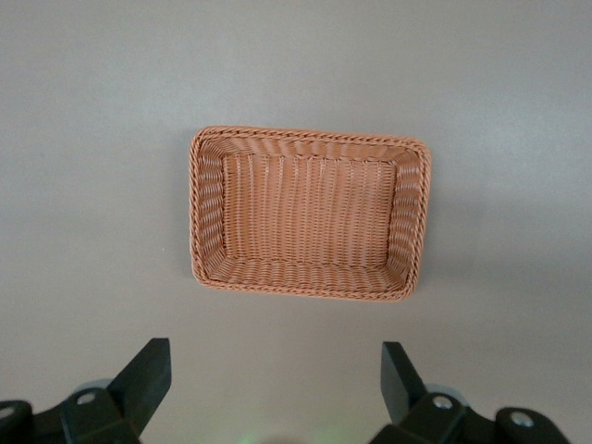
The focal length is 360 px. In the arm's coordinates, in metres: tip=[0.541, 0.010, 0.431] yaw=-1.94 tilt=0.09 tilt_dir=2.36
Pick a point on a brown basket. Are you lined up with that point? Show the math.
Brown basket: pixel (311, 213)
Going straight down, the gripper lands at: (302, 219)
Gap right in the image ≈ 0.015 m
Gap up in the image ≈ 0.009 m
Image right, in the arm's axes = (cos(yaw), sin(yaw)) = (cos(-1.94), sin(-1.94)) = (-0.361, -0.933)
Image up, in the arm's axes = (-sin(yaw), cos(yaw)) = (0.933, -0.361)
Move = gap right × image right + gap up × image up = 0.015 × (-0.361, -0.933) + 0.009 × (0.933, -0.361) = (0.003, -0.017) m
Goal = tip + move = (0.541, 0.010) + (0.003, -0.017) = (0.544, -0.007) m
Distance to move = √(0.003² + (-0.017)²) = 0.017 m
Lined up (within 0.02 m)? 0.017 < 0.02, so yes
